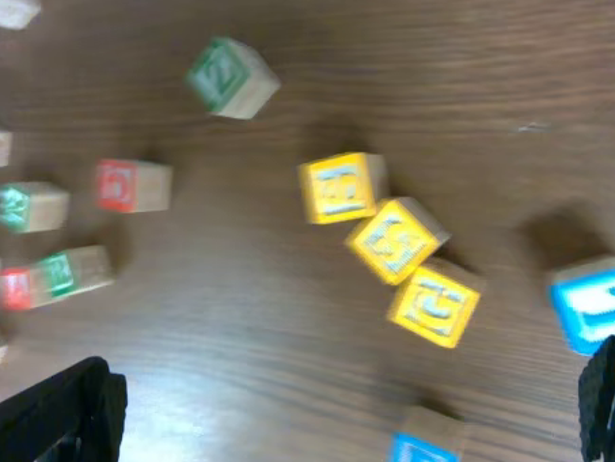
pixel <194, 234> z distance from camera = 29.9 centimetres
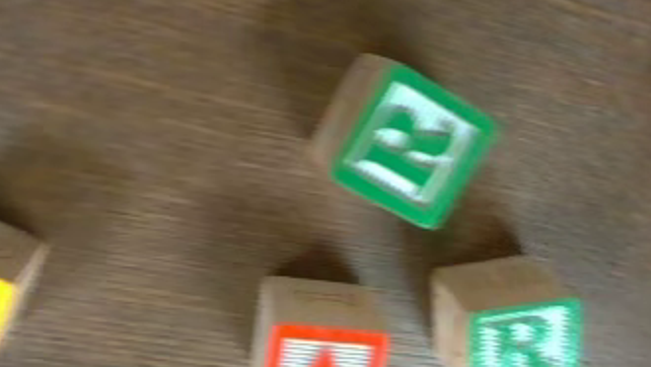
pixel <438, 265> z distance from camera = 19.2 centimetres
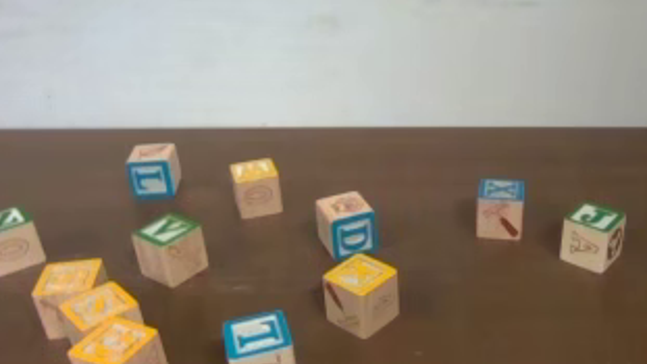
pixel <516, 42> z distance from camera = 57.4 centimetres
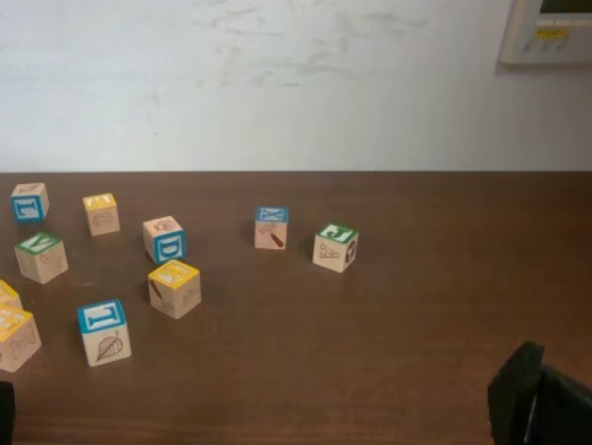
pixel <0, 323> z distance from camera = 29.5 centimetres
